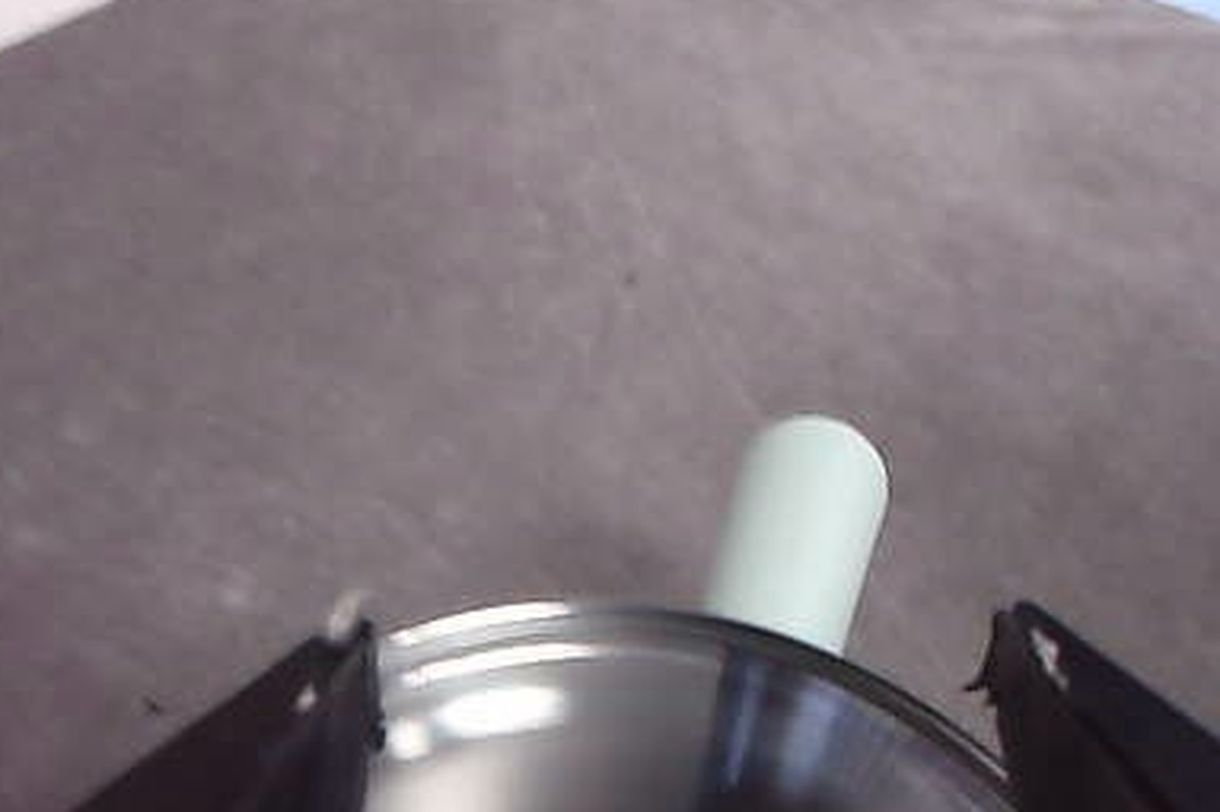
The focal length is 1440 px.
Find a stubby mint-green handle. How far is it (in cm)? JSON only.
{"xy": [804, 523], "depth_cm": 29.1}
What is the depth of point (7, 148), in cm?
55.0
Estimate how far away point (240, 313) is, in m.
0.495
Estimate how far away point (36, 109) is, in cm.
57.0
